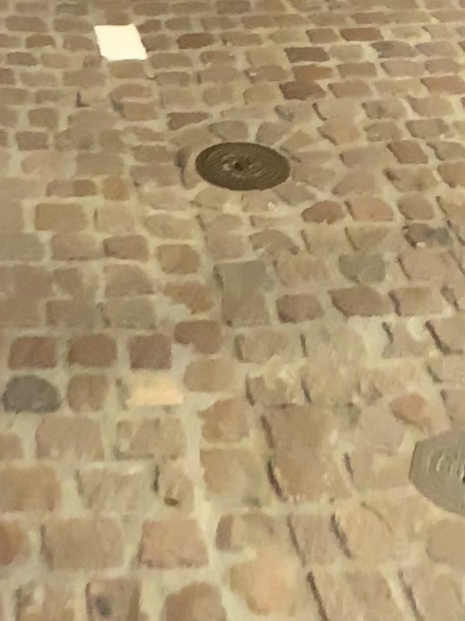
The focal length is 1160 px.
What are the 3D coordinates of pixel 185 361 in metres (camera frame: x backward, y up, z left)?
(-1.96, -0.09, 0.08)

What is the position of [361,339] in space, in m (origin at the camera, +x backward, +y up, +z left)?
(-2.04, -0.05, -0.22)

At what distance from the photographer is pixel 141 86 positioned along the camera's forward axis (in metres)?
2.77

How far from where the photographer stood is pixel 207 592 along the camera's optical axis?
5.14 feet

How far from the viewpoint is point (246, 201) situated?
2.39 meters

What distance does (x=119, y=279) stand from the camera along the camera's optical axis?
2127mm

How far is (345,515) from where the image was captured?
5.62 ft

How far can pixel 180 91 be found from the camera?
2.77 m

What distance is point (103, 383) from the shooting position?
189 centimetres

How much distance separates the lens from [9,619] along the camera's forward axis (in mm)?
1485

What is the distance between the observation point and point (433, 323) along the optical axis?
82.6 inches
